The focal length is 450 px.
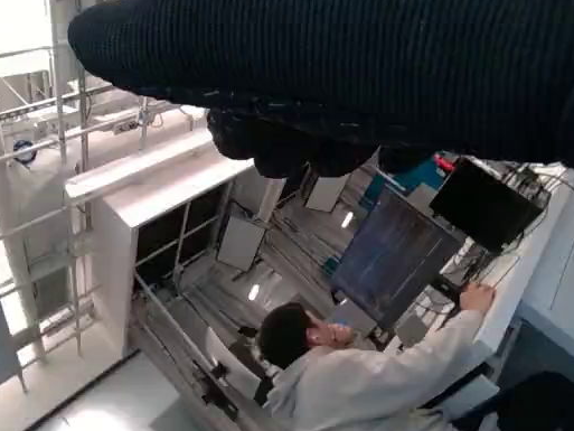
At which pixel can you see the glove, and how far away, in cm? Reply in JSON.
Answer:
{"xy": [372, 53], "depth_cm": 5.7}

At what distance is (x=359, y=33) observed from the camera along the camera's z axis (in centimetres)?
5.7

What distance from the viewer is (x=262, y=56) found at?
6.4cm

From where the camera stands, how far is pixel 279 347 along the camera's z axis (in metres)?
1.27

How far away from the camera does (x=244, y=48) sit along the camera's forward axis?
0.213 feet

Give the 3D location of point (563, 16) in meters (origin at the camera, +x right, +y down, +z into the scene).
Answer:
(0.029, -0.021, 0.048)

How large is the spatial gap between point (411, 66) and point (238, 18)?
2.5cm

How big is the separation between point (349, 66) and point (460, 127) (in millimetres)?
16

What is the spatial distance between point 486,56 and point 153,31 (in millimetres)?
49

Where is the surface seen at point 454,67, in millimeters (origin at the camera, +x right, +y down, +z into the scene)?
(20, -18, 54)

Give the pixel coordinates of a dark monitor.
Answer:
(394, 255)

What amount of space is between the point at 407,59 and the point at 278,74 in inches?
0.71

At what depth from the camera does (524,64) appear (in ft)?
0.17

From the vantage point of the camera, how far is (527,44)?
50 millimetres

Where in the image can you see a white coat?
(372,387)

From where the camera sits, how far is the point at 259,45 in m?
0.06

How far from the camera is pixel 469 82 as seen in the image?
5.4 cm
